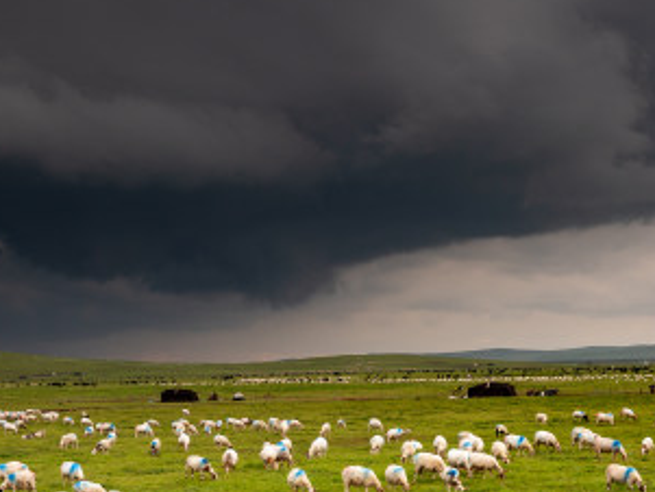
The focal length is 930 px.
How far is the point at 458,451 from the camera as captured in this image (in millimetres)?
45408

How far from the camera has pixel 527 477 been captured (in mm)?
43272

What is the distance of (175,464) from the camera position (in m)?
51.4

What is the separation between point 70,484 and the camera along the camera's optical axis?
4154cm

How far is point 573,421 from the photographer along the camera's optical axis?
7228cm

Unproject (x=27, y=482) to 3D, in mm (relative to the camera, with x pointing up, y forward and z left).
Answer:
(-10450, 40606, 13094)

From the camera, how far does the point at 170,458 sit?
5491cm

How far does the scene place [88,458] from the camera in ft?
184

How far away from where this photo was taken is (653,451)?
5302 centimetres

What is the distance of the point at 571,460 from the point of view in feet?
164
